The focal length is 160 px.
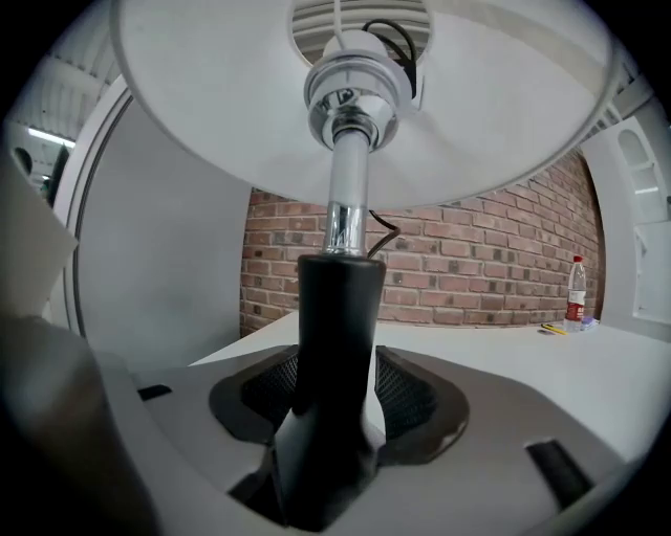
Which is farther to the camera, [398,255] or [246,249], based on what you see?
[246,249]

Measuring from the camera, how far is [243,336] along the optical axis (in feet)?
1.993

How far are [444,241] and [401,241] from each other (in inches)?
5.92

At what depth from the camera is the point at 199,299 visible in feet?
1.194

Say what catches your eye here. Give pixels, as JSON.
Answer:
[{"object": "black stem", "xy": [337, 313]}]

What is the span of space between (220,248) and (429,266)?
0.674m

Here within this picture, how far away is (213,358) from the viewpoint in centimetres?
15.9

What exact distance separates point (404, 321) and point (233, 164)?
0.564m

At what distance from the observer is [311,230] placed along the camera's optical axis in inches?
21.82

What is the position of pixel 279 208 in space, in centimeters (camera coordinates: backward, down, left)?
(-58.1, -23.0, 22.5)

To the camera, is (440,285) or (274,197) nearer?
(440,285)

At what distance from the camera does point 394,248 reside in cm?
50.1

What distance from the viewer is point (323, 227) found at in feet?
1.796

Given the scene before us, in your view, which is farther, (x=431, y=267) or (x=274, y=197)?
(x=274, y=197)

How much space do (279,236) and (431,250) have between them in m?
0.544

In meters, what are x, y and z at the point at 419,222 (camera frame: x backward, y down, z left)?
(-0.485, -0.151, -0.278)

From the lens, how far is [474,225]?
17.62 inches

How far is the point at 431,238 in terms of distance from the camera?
0.480 m
